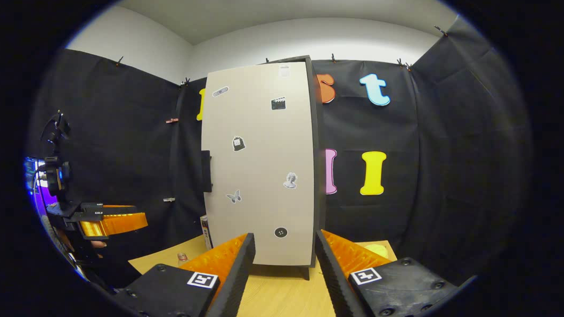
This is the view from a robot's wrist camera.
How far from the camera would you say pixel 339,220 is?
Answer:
0.937 m
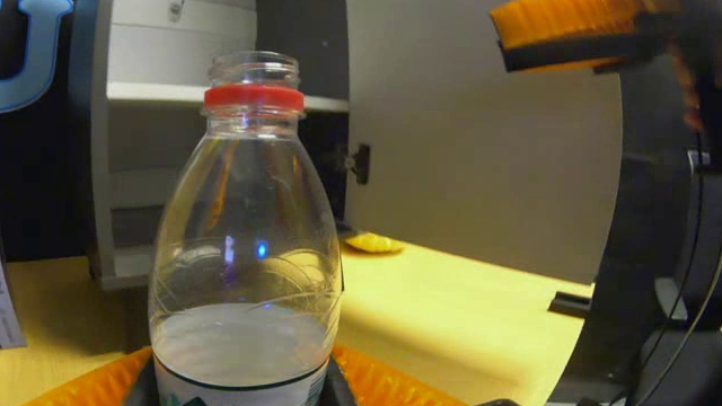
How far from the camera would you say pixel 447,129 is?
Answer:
0.425 m
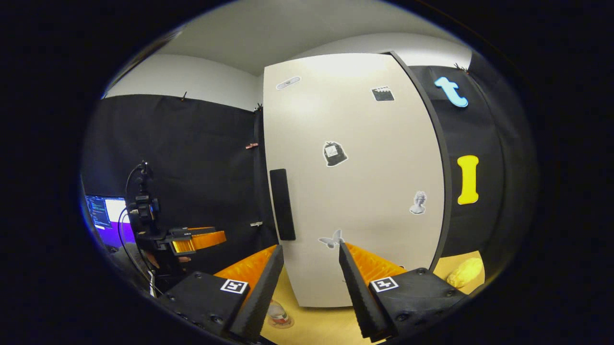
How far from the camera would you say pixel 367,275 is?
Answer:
0.078 m
